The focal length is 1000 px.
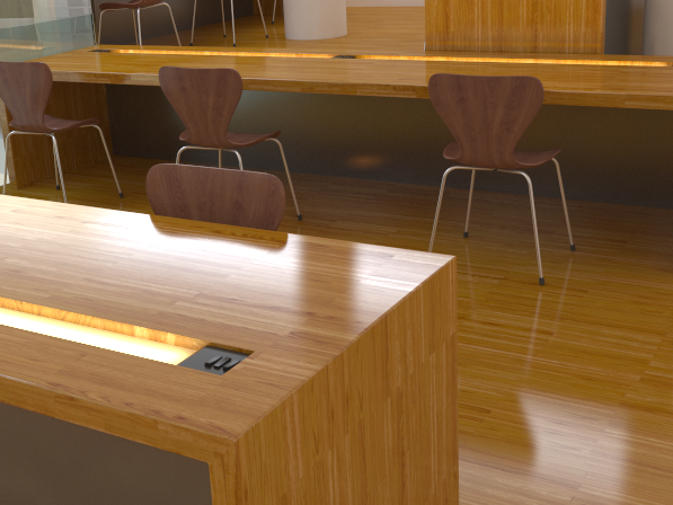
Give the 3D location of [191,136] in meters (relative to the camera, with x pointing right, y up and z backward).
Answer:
(-0.57, 0.46, -3.89)

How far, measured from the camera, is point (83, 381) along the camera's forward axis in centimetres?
148

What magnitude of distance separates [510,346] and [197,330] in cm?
150

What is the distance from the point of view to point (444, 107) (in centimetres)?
336

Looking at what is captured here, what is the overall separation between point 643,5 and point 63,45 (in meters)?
2.86

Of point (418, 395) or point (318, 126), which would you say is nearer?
point (418, 395)

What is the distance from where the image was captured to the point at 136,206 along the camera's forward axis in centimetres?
447

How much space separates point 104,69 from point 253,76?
0.82 m

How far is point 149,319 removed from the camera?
170 centimetres

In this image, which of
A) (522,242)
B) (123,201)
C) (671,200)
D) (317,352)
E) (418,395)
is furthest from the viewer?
(123,201)

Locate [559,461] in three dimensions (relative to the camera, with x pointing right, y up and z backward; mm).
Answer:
(510, -480, -2366)

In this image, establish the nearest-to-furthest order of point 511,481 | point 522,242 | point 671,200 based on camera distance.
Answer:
point 511,481, point 522,242, point 671,200

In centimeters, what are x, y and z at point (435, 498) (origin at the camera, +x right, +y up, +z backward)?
(19, -48, -199)

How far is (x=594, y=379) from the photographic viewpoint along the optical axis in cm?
274

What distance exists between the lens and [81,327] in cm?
173

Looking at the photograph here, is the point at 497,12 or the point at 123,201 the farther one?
the point at 123,201

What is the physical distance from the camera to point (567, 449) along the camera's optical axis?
7.93 feet

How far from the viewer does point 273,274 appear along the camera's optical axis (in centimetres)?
188

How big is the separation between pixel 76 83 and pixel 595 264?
2890 mm

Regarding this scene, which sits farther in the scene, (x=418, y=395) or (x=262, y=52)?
(x=262, y=52)

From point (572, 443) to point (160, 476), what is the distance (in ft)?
4.28

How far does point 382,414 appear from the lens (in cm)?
172

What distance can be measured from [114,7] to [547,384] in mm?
4038
